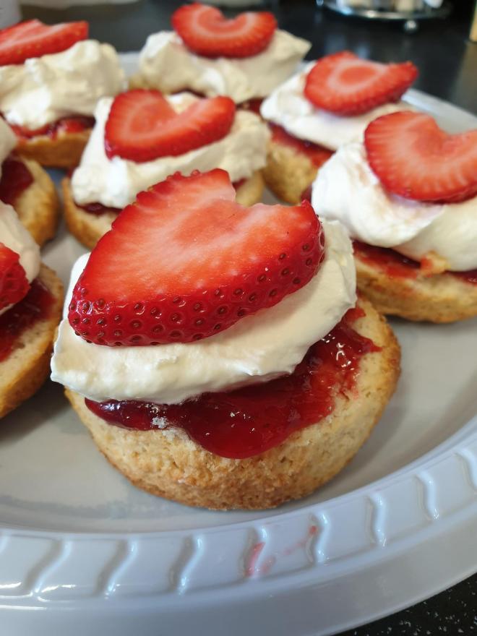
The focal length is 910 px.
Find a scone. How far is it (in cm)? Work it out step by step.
Pixel: (222, 346)
Edges: (98, 245), (353, 453)
Apparent span = √((353 - 98)² + (453 - 245)²) = 329 px
Physical span ≈ 5.9 cm
Distance = focal length × physical span / apparent span = 910 × 5.9 / 329 = 16.3 cm
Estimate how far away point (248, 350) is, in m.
0.157
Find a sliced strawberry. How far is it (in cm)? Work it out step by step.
Pixel: (192, 264)
Edges: (71, 305), (318, 220)
Apparent span = √((318 - 71)² + (305 - 220)²) = 261 px
Physical span ≈ 4.5 cm
Distance = focal length × physical span / apparent span = 910 × 4.5 / 261 = 15.7 cm
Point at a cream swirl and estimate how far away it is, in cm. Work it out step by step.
Pixel: (218, 352)
Edges: (56, 380), (355, 300)
Apparent span = √((355 - 56)² + (380 - 300)²) = 310 px
Physical span ≈ 5.4 cm
Distance = focal length × physical span / apparent span = 910 × 5.4 / 310 = 15.9 cm
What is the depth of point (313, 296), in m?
0.164
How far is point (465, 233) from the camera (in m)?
0.192
